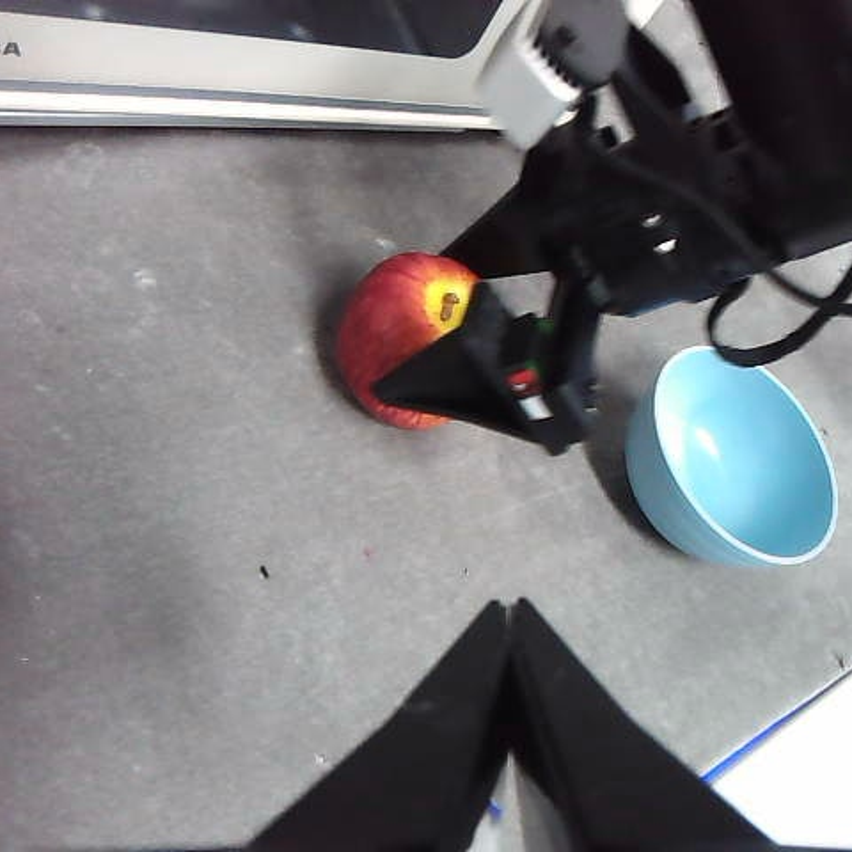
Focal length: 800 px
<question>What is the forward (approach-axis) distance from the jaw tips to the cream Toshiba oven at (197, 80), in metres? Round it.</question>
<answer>0.28</answer>
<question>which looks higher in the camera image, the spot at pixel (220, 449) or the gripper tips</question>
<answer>the spot at pixel (220, 449)</answer>
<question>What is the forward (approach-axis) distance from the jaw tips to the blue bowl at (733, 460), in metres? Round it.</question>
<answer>0.33</answer>
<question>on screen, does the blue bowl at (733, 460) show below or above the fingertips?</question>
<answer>above</answer>
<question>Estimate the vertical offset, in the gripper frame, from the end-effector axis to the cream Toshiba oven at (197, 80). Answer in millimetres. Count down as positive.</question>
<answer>-89</answer>
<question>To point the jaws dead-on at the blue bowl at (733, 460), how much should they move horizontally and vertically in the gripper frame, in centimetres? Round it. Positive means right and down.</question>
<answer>(+13, +11)</answer>
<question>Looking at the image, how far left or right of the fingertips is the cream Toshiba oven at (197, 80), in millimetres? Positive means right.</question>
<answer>-138</answer>
